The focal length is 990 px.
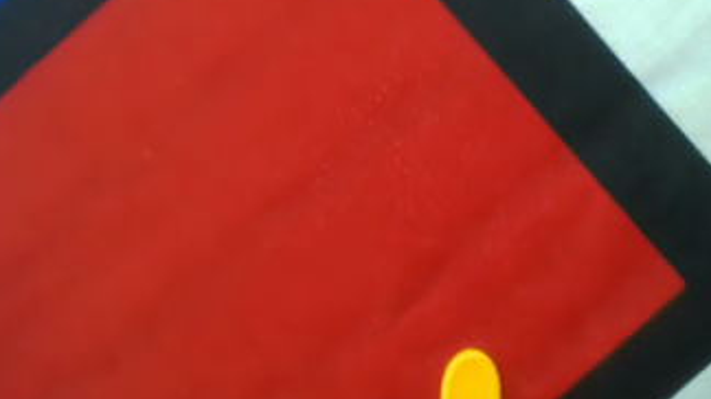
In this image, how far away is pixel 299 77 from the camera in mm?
286

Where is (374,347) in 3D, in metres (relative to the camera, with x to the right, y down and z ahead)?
(0.005, 0.042, 0.284)

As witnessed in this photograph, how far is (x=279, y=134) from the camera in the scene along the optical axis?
287 millimetres

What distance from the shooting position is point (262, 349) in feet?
0.950

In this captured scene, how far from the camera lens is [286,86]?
0.287 meters

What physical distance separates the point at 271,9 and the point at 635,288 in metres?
0.130

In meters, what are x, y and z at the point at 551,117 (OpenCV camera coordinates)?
(0.055, -0.023, 0.274)

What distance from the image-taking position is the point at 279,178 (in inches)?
11.33

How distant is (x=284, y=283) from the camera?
0.945 ft

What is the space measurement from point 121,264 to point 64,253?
0.017 m

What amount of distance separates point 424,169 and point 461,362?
5.6 cm

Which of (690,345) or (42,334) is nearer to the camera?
(690,345)

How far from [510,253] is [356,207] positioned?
0.046 meters

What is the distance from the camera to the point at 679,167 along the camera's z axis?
269 millimetres

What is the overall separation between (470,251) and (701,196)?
0.218 ft

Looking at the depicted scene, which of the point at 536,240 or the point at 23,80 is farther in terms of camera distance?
the point at 23,80

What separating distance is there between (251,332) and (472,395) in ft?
0.216

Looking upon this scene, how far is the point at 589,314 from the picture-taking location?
274 mm

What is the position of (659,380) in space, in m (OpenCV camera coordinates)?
(0.085, 0.051, 0.271)

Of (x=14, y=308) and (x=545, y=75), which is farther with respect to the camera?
(x=14, y=308)

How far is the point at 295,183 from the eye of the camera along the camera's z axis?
0.287m
